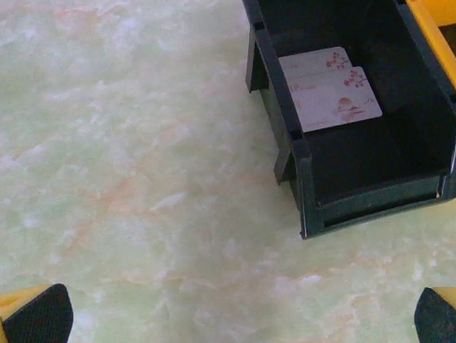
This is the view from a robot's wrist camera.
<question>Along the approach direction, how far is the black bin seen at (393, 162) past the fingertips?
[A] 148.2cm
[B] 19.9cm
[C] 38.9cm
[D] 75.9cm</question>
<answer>B</answer>
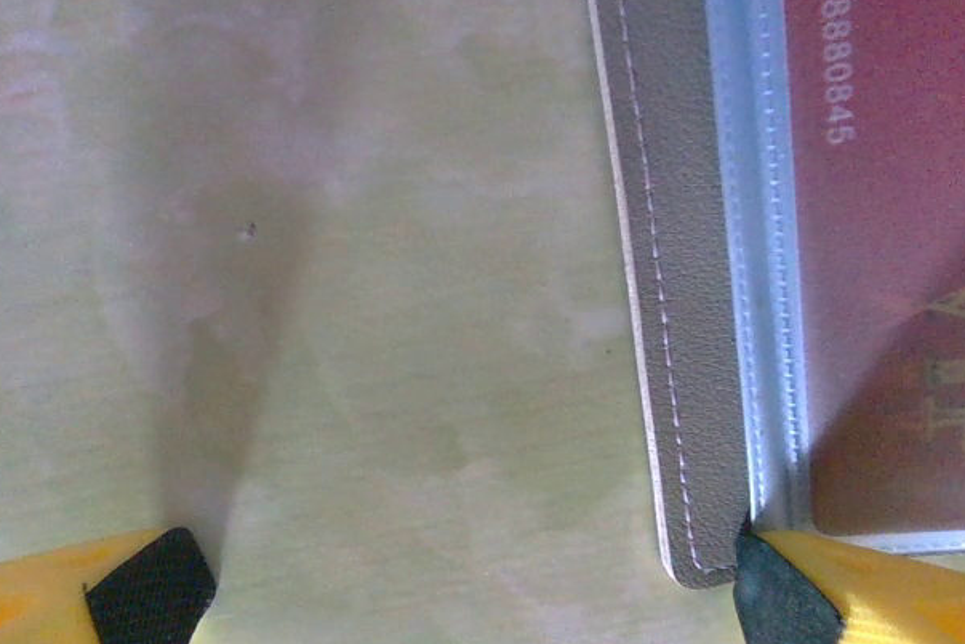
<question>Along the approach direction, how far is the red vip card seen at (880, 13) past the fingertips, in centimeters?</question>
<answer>1.1cm.</answer>
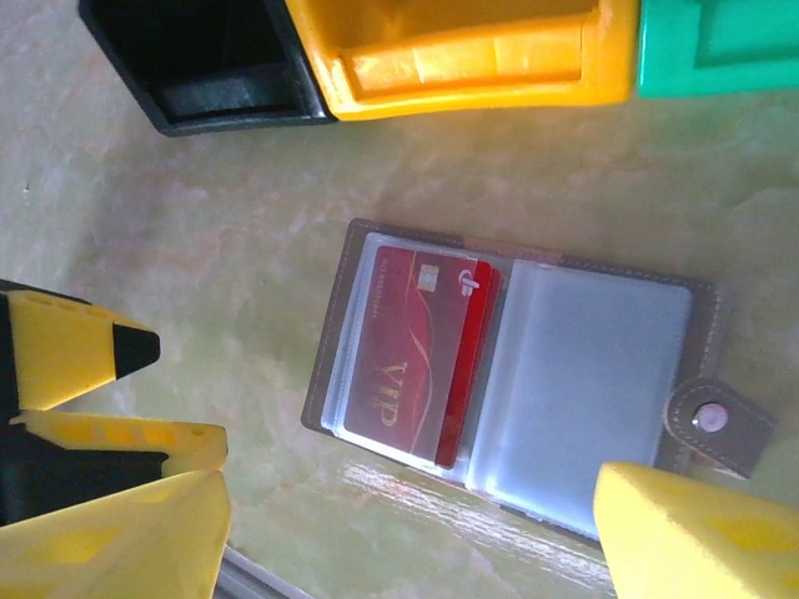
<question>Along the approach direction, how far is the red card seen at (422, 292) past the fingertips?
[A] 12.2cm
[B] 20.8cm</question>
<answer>A</answer>
